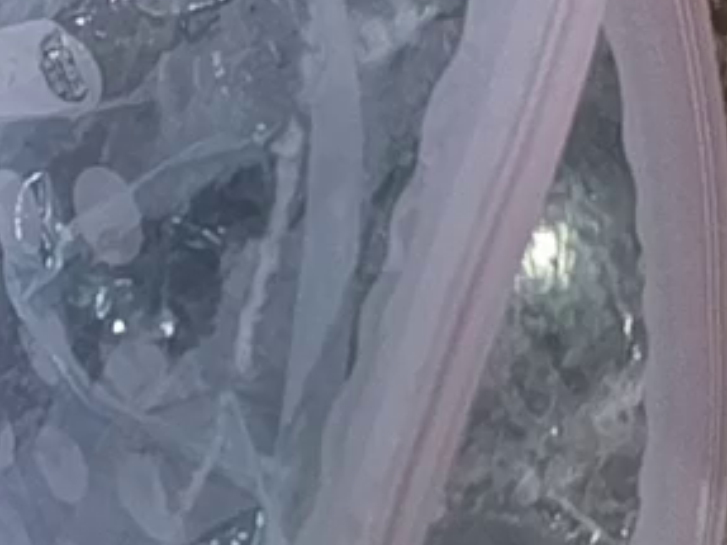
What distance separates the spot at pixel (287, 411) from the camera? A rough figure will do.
0.20 meters
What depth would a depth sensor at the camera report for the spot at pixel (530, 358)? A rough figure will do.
0.16 meters
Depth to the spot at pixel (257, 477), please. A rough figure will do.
0.21 meters
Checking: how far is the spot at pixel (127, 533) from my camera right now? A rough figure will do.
0.24 meters
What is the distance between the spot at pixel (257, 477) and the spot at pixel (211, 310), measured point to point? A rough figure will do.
0.04 meters
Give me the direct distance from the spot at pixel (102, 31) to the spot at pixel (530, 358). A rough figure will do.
0.13 meters
